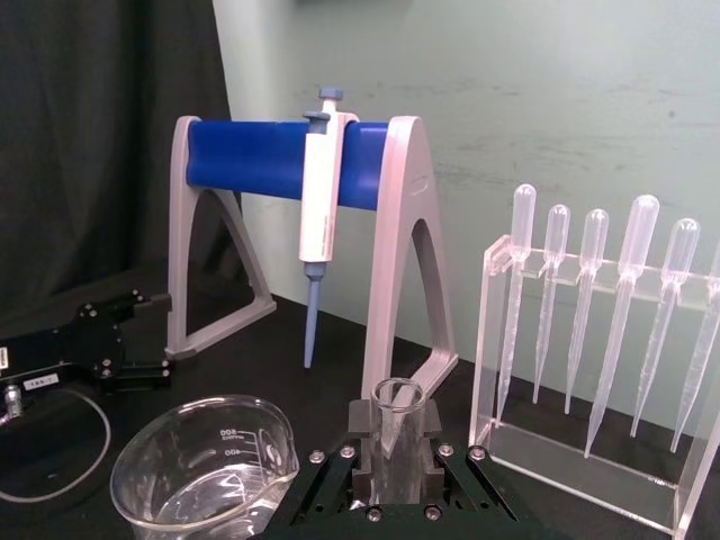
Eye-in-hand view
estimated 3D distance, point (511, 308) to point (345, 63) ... 0.657 m
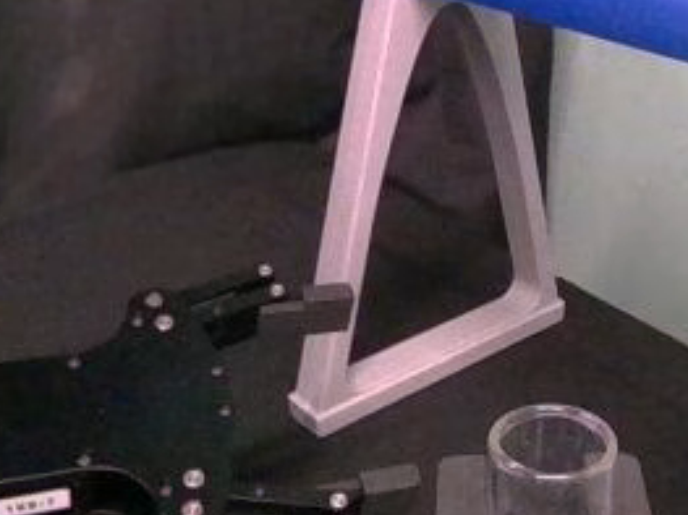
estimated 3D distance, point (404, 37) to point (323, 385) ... 0.173 m
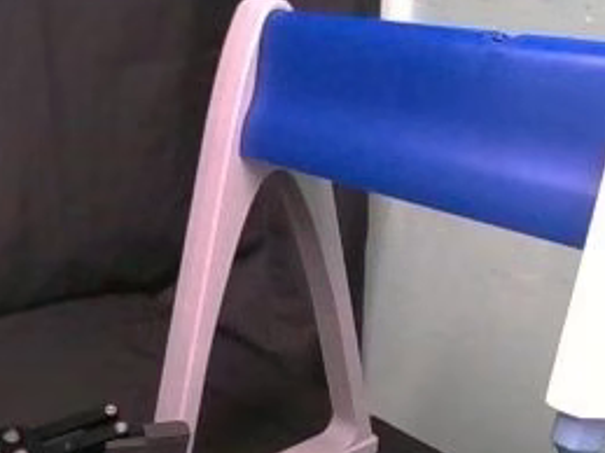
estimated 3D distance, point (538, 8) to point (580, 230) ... 0.537 m
